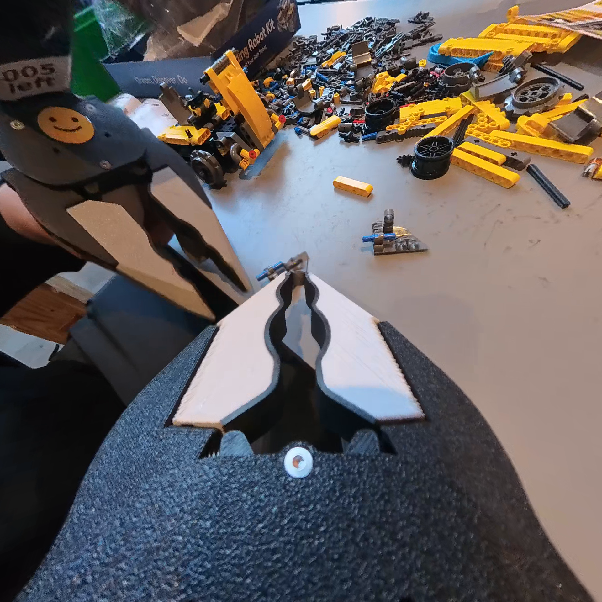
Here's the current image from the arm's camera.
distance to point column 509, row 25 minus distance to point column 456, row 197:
6.9 centimeters
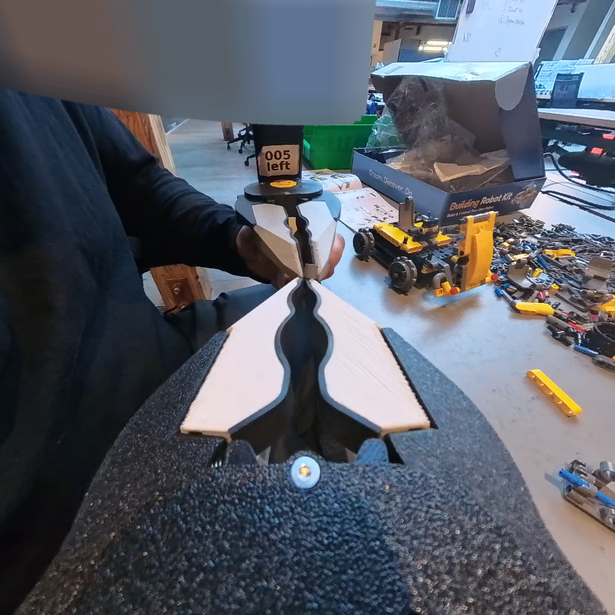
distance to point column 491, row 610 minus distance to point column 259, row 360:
-4.6 centimeters
